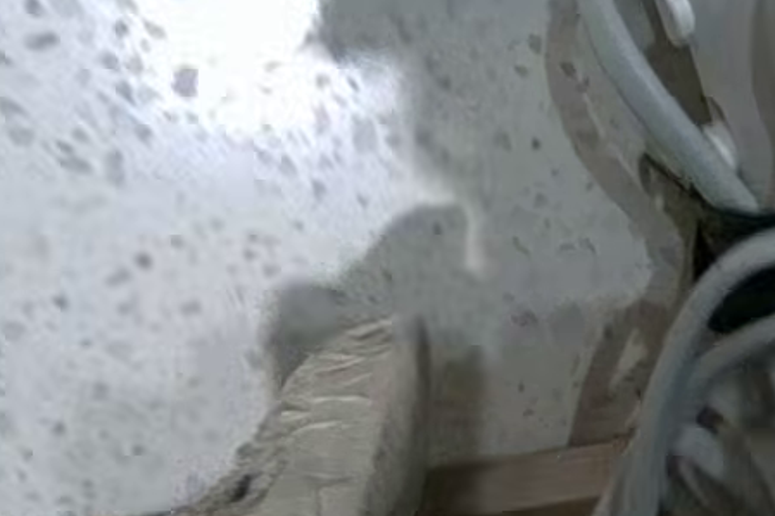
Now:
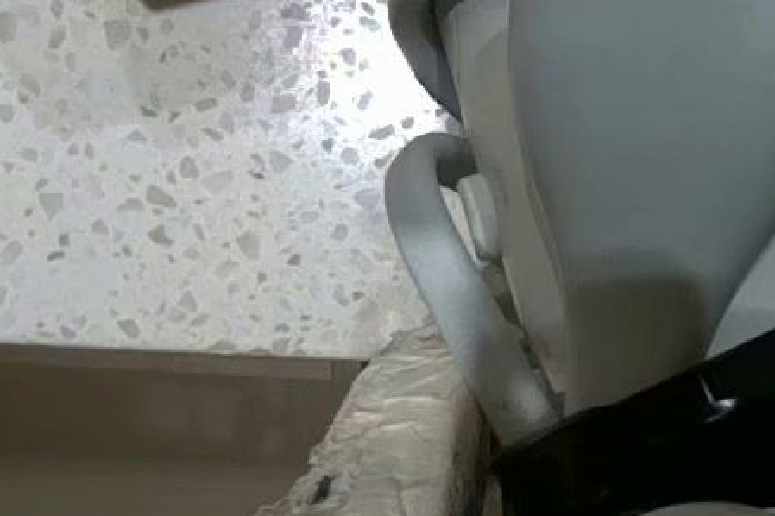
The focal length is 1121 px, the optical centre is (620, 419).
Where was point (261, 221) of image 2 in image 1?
[2, 408]
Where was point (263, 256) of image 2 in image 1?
[15, 443]
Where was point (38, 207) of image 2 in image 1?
out of view
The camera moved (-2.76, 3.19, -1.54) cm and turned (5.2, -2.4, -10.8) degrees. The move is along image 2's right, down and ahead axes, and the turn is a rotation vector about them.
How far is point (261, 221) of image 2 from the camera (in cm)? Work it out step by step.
Same point in image 1: (2, 408)
Lens distortion: small
Corrected for the turn = (2, 408) rotated by (-5.2, 2.4, 10.8) degrees = (66, 400)
Parallax in x = 66 - 261 = -195 px
Pixels from centre = 66 - 620 = -554 px
Depth = (focal length * move right - pixels from centre * move ahead) / parallax = (1121 * (-2.76) - (-554) * (-1.54)) / (-195) = (-3093.96 - 853.16) / (-195) = -3947.12 / (-195) = 20.2 cm
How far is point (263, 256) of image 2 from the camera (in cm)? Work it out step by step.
Same point in image 1: (15, 443)
Lens distortion: small
Corrected for the turn = (15, 443) rotated by (-5.2, 2.4, 10.8) degrees = (70, 435)
Parallax in x = 70 - 263 = -193 px
Pixels from centre = 70 - 620 = -550 px
Depth = (focal length * move right - pixels from centre * move ahead) / parallax = (1121 * (-2.76) - (-550) * (-1.54)) / (-193) = (-3093.96 - 847) / (-193) = -3940.96 / (-193) = 20.4 cm
